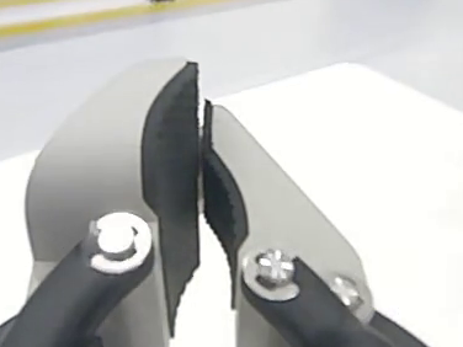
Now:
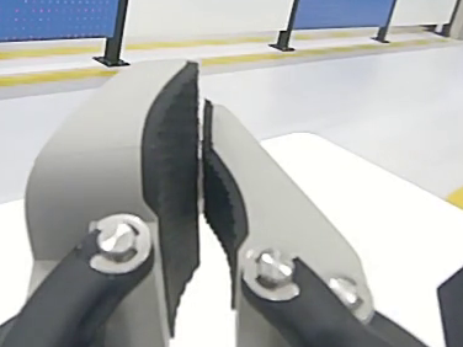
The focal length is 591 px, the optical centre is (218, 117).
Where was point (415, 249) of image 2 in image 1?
[461, 190]
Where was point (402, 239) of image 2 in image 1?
[447, 180]
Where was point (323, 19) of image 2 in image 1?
out of view
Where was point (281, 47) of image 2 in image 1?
out of view
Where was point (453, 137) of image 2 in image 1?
out of view
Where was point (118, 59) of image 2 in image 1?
out of view
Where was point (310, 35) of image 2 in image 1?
out of view
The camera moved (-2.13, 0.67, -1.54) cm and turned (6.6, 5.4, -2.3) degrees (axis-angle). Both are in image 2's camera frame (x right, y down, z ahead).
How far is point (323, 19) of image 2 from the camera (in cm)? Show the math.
Match in image 1: out of view, so can't triangulate
Depth ≈ 416.5 cm
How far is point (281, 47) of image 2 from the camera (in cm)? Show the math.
Match in image 1: out of view, so can't triangulate
Depth ≈ 390.9 cm
